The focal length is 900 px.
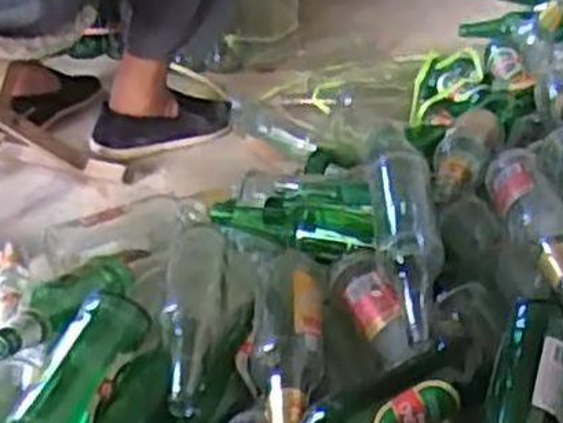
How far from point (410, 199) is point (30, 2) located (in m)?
0.482

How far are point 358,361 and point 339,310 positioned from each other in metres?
0.060

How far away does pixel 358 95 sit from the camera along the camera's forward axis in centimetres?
166.4

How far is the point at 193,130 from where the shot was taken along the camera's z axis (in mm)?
1471

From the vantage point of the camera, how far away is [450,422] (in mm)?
786

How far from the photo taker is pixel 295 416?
32.02 inches

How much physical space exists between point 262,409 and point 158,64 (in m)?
0.682

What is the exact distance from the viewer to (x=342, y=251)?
3.397ft

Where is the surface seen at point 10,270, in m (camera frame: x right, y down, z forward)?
(-0.317, 0.073, 1.144)

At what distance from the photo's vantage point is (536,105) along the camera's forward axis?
4.130 ft

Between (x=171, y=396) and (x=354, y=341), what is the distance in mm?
201

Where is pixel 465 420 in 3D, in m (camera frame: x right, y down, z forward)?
(0.164, 0.187, 0.781)

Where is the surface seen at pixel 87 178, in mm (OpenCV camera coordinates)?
(-275, -46, 1383)

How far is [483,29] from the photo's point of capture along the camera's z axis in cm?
185.5

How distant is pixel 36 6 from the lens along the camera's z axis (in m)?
1.101

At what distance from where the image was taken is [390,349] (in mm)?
922
